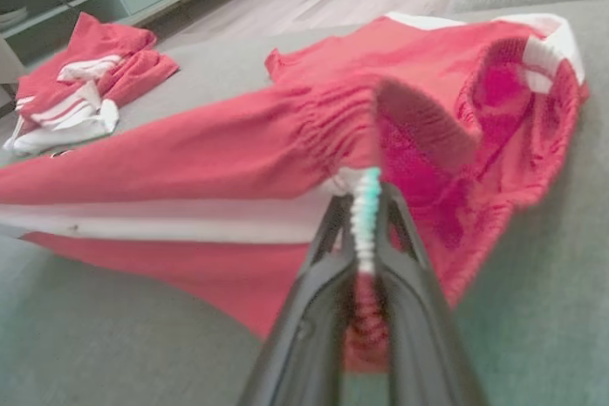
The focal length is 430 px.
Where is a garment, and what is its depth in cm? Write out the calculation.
Location: (106, 69)
Edges: (13, 151), (142, 29)
Size in the image = sqrt((142 - 13)**2 + (151 - 29)**2) = 178 px
Real size ~ 19.6 cm
Distance from the camera = focal length * real size / size in the image = 430 * 19.6 / 178 = 47.3 cm
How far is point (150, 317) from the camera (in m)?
0.214
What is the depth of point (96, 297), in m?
0.238
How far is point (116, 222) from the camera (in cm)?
18.6
